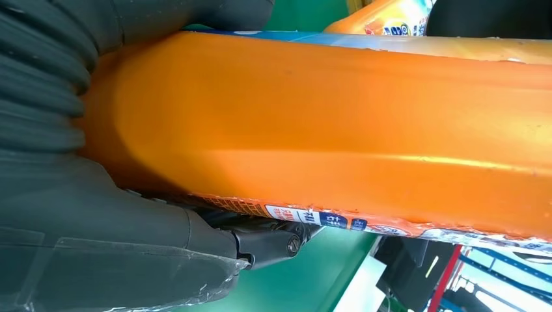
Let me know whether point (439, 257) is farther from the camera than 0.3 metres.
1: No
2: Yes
2: Yes

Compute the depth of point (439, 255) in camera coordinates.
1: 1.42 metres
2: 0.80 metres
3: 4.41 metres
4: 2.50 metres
2: 0.80 metres

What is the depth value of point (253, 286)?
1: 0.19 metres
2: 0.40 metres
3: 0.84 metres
2: 0.40 metres

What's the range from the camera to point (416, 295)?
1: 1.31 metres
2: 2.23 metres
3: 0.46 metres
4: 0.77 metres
4: 0.77 metres

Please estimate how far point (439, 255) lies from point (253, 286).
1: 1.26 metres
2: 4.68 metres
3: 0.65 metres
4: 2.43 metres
3: 0.65 metres

